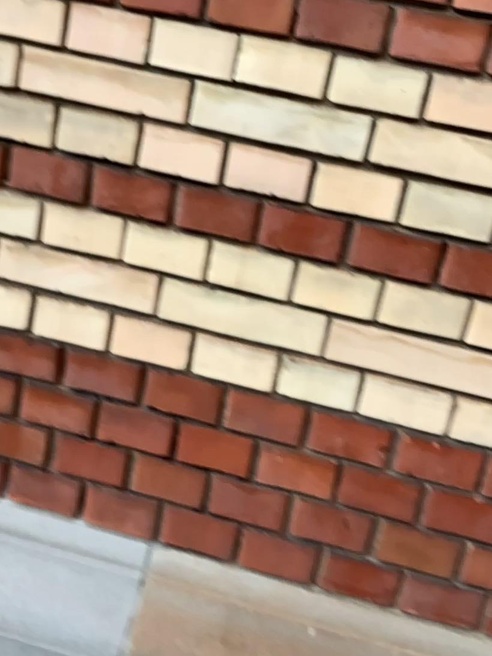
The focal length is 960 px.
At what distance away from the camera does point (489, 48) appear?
1.22 m

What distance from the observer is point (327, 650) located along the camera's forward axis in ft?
4.87

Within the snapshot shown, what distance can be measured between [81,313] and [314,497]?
17.2 inches

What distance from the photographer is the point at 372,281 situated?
4.36ft

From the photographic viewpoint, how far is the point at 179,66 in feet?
4.20

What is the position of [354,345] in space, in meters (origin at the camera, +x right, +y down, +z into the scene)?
(0.15, 0.02, 1.36)

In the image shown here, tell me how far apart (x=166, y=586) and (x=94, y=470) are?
8.3 inches

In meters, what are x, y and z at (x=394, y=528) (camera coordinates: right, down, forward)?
(0.22, 0.29, 1.44)

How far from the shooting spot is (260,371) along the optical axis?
140cm

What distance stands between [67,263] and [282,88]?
0.40 metres

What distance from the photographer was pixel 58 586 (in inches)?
58.9

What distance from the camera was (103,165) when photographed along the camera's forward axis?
1.34 metres

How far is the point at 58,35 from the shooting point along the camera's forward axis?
1294 mm

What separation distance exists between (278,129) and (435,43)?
9.1 inches

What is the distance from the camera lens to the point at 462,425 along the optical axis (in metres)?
1.38

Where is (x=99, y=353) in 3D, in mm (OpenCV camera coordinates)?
(-219, 38, 1426)

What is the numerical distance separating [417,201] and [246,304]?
0.28 metres
